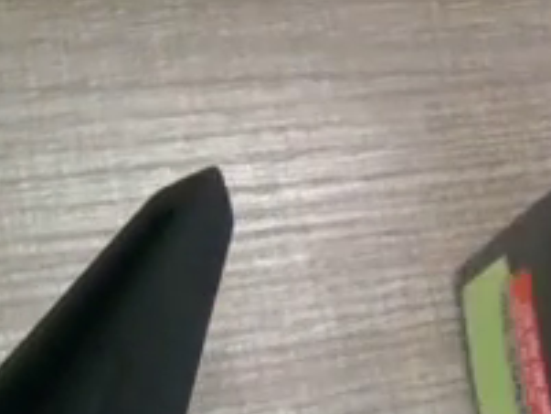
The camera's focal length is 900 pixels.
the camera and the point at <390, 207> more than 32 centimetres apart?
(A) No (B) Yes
(A) No

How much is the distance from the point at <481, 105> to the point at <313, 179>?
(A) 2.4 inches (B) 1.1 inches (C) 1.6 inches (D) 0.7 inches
(C) 1.6 inches

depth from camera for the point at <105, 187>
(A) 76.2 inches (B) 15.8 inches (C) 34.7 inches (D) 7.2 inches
(D) 7.2 inches

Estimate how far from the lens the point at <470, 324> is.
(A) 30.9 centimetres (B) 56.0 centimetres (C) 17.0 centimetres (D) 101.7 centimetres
(C) 17.0 centimetres

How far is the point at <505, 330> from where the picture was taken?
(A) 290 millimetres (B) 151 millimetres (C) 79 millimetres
(B) 151 millimetres

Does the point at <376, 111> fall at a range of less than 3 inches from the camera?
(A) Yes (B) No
(B) No

